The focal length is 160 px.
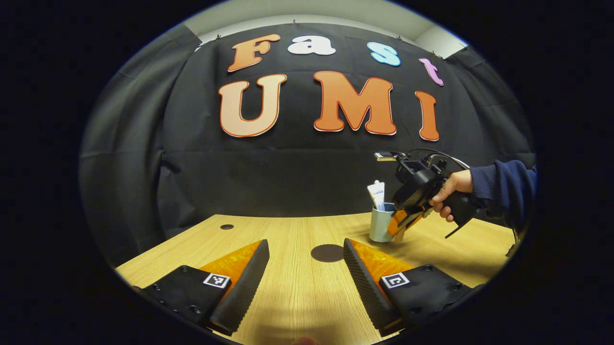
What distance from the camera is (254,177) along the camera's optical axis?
0.64 metres

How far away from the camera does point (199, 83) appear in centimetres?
50.3

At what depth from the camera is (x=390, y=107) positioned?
0.58 metres

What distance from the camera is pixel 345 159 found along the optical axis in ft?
2.09

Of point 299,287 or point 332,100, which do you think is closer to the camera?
point 299,287

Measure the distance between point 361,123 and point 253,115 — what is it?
46.7 cm

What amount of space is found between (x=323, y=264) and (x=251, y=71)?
3.073ft

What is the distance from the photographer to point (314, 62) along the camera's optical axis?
54.2 centimetres

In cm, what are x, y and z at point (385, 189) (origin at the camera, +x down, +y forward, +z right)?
(6.7, 66.4, 37.2)

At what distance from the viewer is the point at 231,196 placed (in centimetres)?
65.1

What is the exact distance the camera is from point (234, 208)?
0.66m

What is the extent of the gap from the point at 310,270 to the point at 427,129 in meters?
0.90

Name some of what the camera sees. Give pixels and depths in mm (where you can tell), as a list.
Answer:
- cup [380, 229]: 383 mm
- dark blue sleeve [503, 187]

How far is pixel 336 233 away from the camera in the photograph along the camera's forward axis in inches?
21.01

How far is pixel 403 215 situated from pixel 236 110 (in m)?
0.74

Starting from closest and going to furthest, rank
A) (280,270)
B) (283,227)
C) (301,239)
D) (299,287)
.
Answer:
1. (299,287)
2. (280,270)
3. (301,239)
4. (283,227)

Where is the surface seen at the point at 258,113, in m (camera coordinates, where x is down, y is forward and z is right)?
(-0.305, 0.578, -0.207)

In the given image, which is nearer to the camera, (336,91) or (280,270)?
(280,270)
